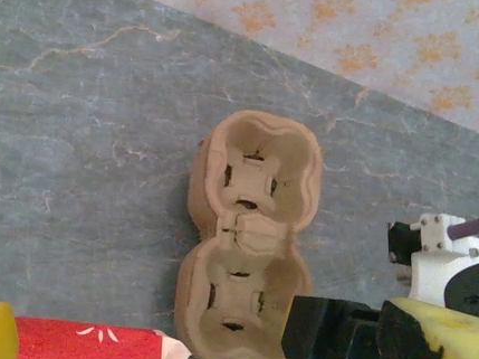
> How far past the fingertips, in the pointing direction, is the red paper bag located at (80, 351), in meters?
approximately 0.057m
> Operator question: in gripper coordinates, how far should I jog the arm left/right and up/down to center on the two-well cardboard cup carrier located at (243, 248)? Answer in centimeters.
4.2cm right, 15.3cm down
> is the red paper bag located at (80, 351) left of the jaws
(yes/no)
yes
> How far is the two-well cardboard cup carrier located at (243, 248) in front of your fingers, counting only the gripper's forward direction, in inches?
approximately 9.0in
